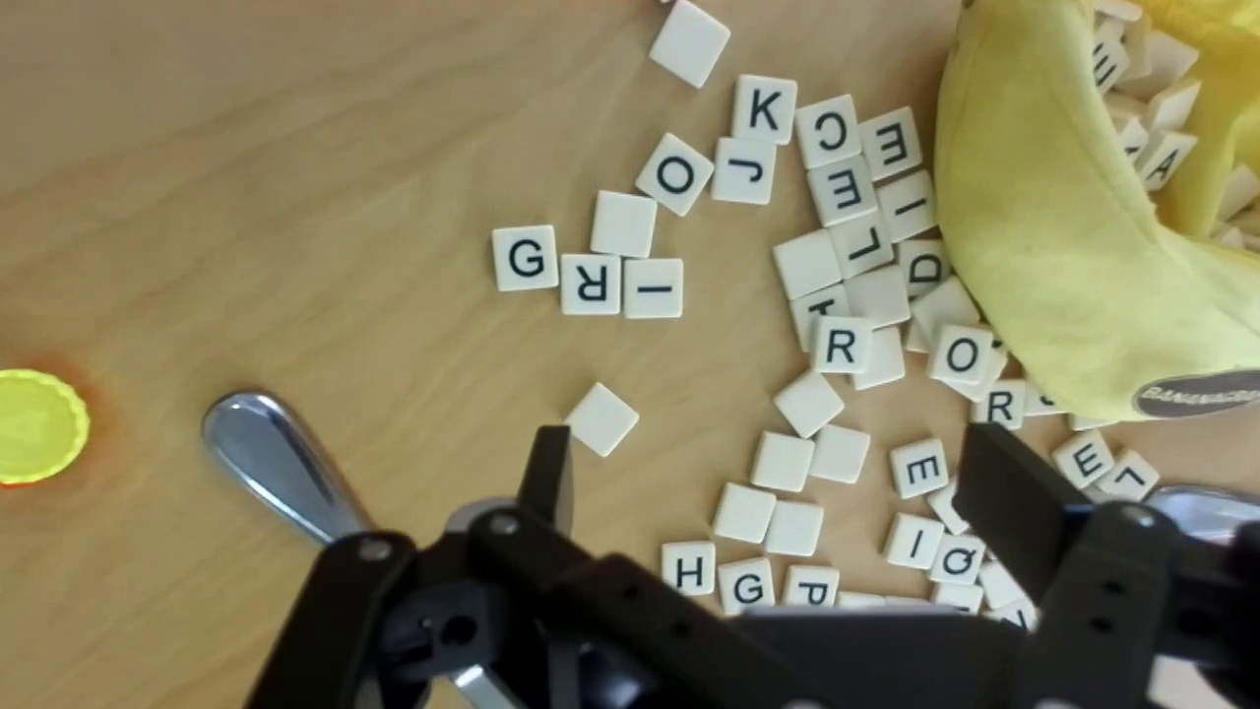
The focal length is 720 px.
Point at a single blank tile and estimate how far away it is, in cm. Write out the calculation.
Position in the image: (602, 419)
Opposite edges: (582, 442), (620, 398)
Size in pixels = sqrt((620 - 582)**2 + (442 - 398)**2) = 58 px
Real size ~ 2.0 cm
Depth = focal length * real size / size in pixels = 720 * 2.0 / 58 = 24.8 cm
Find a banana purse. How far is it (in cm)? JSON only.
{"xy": [1024, 217], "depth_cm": 21.2}
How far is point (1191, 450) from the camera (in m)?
0.28
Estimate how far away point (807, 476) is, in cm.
26.0
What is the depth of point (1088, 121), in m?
0.19
